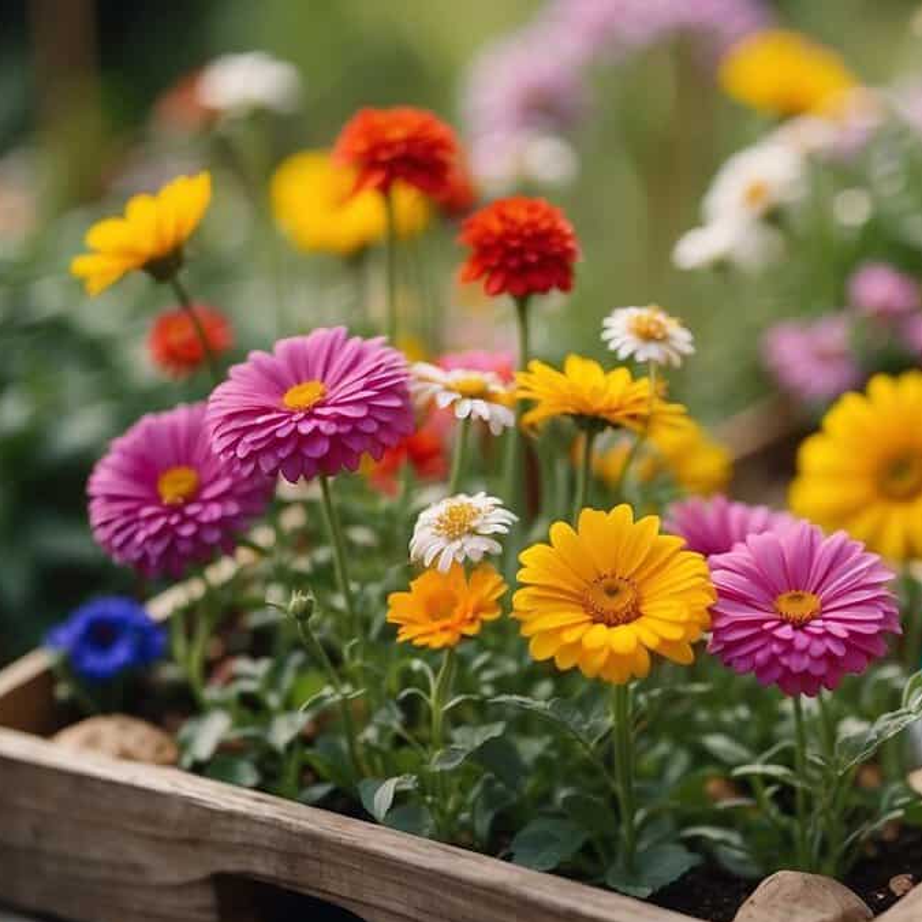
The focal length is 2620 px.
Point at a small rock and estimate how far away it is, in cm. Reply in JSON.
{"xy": [803, 911], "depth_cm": 94.6}
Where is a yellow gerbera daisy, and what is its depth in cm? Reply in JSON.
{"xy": [611, 596], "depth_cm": 95.5}
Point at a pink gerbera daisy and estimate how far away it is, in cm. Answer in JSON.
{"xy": [313, 404], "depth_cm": 98.0}
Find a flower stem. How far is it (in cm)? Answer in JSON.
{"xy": [624, 769], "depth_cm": 100.4}
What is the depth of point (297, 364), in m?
1.012
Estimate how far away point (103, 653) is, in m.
1.172
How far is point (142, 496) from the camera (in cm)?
105.8
